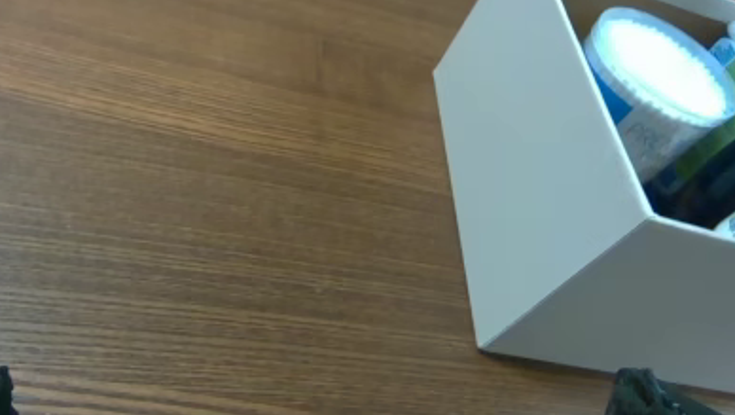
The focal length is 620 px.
Let me know whether the spot at pixel (519, 10) is farther from the camera than 0.2 m. (yes/no)
yes
the depth at the spot at pixel (101, 359)? Answer in a sentence.
The range from the camera to the spot at pixel (101, 359) is 0.206 m.
What is the depth value of the spot at pixel (588, 319)? Answer in a sentence.
The spot at pixel (588, 319) appears at a camera distance of 0.250 m.
Work out how far the spot at pixel (131, 143) is from the camera's viewpoint. Answer in a sentence.
The spot at pixel (131, 143) lies at roughly 0.263 m from the camera.
How much is the distance from the spot at pixel (432, 342) to the spot at pixel (588, 319)? Answer in a sentence.
Taking depth into account, the spot at pixel (432, 342) and the spot at pixel (588, 319) are 0.062 m apart.
what is distance of the spot at pixel (559, 196) to the camera
Answer in a sentence.
From where the picture was taken, the spot at pixel (559, 196) is about 0.237 m away.
Give me the direct distance from the spot at pixel (519, 10) to the spot at pixel (105, 207). Answer in a sentence.
The straight-line distance between the spot at pixel (519, 10) and the spot at pixel (105, 207) is 0.205 m.
please estimate depth for the spot at pixel (432, 342)
Tell me briefly.
The depth of the spot at pixel (432, 342) is 0.266 m.
